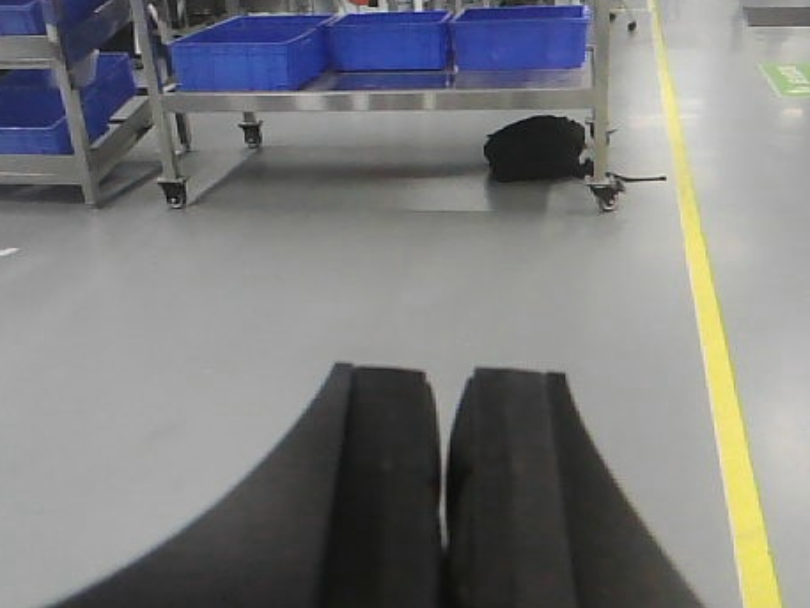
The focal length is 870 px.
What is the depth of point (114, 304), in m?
2.24
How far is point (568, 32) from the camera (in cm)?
285.8
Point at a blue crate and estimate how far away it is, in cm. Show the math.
Position in the image: (261, 52)
Opposite edges: (172, 53), (328, 53)
Size in the image = 328 - 172 = 156 px
Real size ≈ 52.0 cm
Depth = focal length · real size / size in the image = 870 · 52.0 / 156 = 290.0 cm
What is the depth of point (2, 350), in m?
2.04
